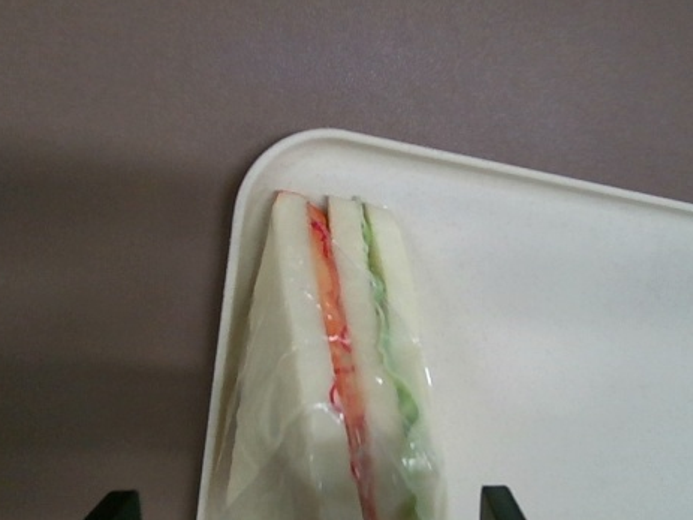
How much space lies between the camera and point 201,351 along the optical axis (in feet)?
0.77

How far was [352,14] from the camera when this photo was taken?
218mm

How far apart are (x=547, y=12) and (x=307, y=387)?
17.1 centimetres

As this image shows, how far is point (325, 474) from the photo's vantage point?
16.1cm

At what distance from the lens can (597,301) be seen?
0.25 metres

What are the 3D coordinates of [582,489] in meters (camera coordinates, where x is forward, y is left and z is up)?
(0.273, -0.118, -0.114)

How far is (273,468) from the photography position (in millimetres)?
176

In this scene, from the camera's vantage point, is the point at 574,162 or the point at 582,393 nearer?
the point at 574,162

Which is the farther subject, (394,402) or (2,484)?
(2,484)

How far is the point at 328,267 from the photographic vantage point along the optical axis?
206 millimetres

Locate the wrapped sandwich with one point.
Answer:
(345, 430)

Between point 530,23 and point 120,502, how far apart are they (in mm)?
215

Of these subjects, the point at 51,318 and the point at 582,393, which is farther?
the point at 582,393

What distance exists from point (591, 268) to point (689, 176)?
0.06 meters

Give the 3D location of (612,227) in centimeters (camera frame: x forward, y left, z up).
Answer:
(24.7, -11.7, 1.5)

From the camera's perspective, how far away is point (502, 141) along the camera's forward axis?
9.24 inches

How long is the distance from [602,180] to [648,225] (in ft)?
0.10

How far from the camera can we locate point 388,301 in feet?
0.69

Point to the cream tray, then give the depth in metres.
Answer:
(627, 385), 0.265 metres
